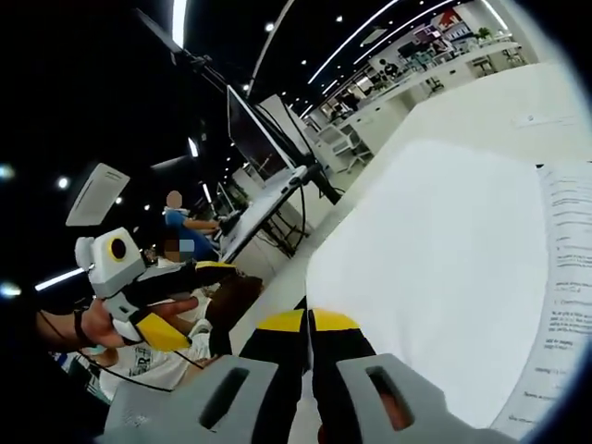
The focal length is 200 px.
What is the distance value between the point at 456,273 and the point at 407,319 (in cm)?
6.2

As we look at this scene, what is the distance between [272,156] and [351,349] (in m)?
0.404

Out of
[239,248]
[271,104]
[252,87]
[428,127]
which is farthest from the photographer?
[271,104]

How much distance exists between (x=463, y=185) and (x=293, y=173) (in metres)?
0.300

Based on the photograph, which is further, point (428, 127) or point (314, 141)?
point (314, 141)

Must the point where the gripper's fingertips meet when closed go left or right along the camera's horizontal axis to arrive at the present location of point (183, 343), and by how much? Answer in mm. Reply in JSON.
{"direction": "left", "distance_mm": 85}

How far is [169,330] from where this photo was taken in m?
0.097

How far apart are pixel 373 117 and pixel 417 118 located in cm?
193.2

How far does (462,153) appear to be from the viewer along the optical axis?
0.238 m

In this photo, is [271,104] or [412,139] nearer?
[412,139]

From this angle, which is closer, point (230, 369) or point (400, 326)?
point (230, 369)

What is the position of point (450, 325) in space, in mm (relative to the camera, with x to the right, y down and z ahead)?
(116, 78, 108)

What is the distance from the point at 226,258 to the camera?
35.0cm

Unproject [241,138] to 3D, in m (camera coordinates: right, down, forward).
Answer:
(-0.173, -0.247, 0.488)

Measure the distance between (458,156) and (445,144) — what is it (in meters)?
0.076

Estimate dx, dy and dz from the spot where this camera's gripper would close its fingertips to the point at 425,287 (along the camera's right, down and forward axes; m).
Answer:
(0.110, -0.005, 0.025)

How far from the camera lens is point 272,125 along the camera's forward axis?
1.590ft

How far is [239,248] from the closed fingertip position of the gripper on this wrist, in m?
0.261

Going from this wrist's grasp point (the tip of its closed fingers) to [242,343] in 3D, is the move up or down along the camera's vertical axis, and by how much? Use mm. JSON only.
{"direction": "down", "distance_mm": 155}

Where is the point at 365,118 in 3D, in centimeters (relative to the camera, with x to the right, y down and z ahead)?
(82.2, -143.2, 222.2)

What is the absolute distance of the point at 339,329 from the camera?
0.282 ft

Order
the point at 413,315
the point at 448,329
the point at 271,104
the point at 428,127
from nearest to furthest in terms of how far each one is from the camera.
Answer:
the point at 448,329, the point at 413,315, the point at 428,127, the point at 271,104

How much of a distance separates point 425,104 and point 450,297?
861 mm

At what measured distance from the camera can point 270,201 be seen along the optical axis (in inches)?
15.48

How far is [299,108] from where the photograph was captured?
15.003ft

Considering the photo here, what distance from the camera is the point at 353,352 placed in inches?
2.62

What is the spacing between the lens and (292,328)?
0.295ft
